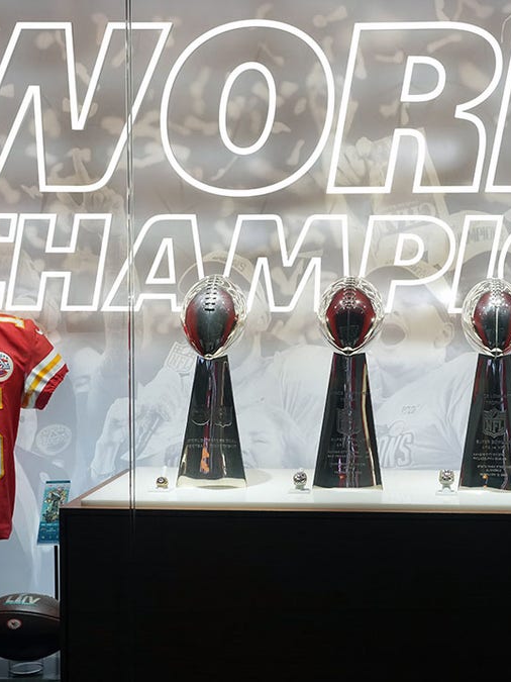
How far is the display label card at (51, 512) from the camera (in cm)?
198.8
